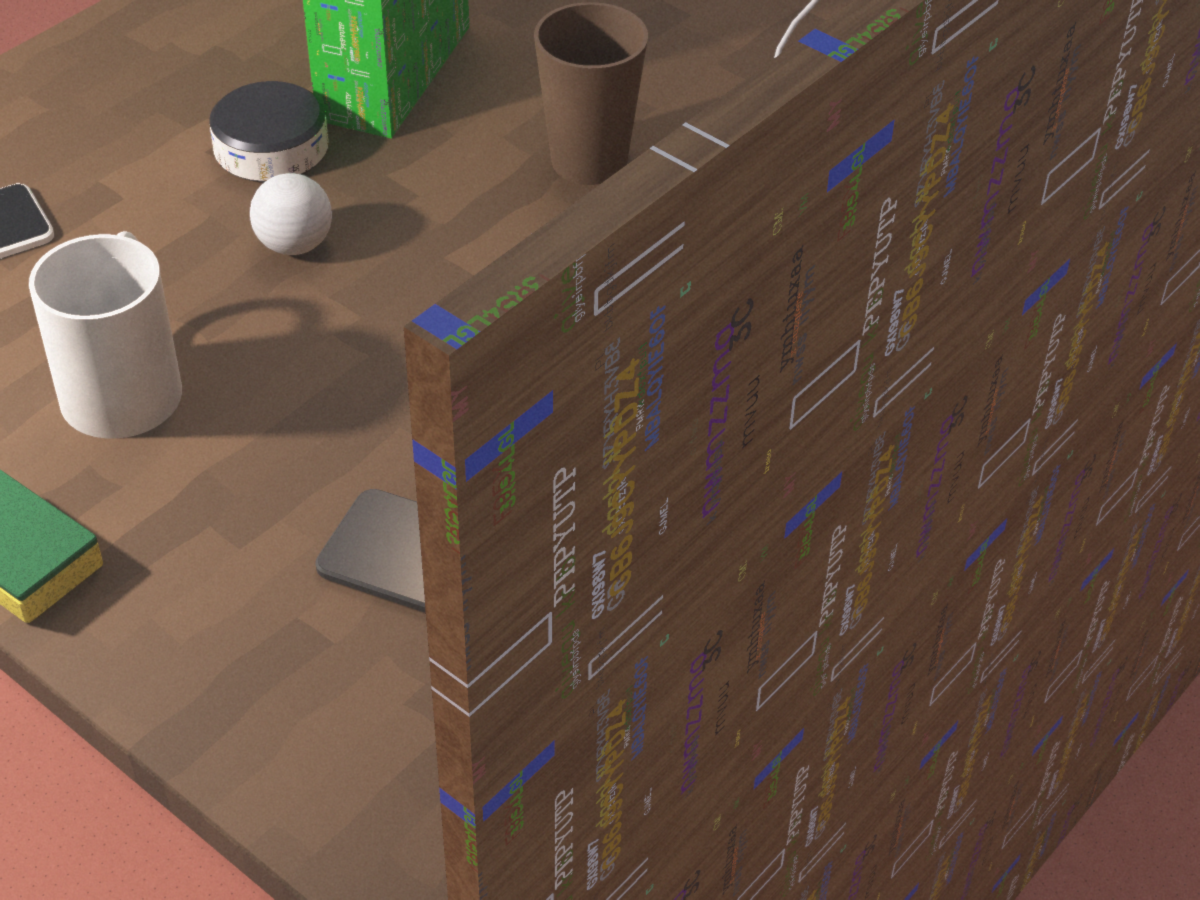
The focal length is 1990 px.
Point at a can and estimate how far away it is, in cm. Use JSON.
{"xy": [268, 130], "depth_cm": 145.2}
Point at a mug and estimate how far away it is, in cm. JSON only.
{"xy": [111, 351], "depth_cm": 123.0}
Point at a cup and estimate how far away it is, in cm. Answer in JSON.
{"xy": [590, 93], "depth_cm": 139.8}
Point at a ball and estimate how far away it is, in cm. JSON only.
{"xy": [290, 214], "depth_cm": 136.9}
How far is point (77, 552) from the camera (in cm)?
118.1
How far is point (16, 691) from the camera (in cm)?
200.1
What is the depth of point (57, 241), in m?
1.417
